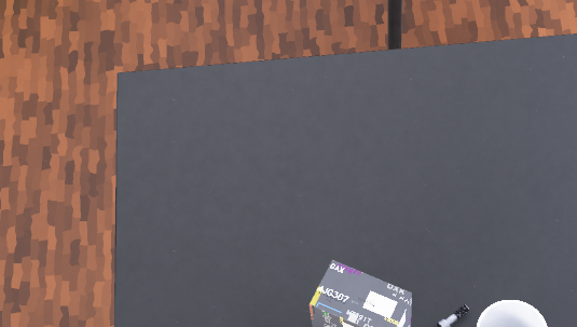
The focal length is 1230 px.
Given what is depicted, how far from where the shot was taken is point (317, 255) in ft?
5.142

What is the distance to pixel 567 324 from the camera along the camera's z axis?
1497 mm

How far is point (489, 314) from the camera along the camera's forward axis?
143.1cm

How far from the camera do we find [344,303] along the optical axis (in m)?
1.359
